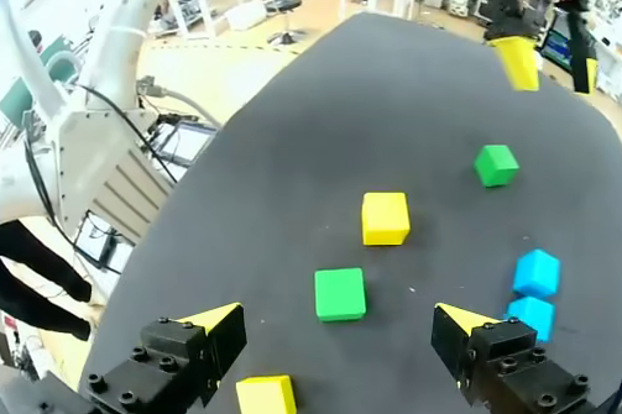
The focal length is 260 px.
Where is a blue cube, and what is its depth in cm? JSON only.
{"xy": [536, 279], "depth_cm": 16.1}
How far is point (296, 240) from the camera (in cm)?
20.4
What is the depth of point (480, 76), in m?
0.340
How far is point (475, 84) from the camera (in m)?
0.324
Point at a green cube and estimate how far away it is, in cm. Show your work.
Location: (338, 287)
Endpoints: (316, 295), (364, 293)
Size in pixels = √((364 − 316)² + (295 − 293)²) = 48 px
True size ≈ 3.0 cm
Depth = focal length × true size / size in pixels = 260 × 3.0 / 48 = 16.2 cm
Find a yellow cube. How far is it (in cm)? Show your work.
Location: (385, 209)
Endpoints: (386, 193), (386, 245)
Size in pixels = 245 − 193 = 52 px
True size ≈ 3.9 cm
Depth = focal length × true size / size in pixels = 260 × 3.9 / 52 = 19.5 cm
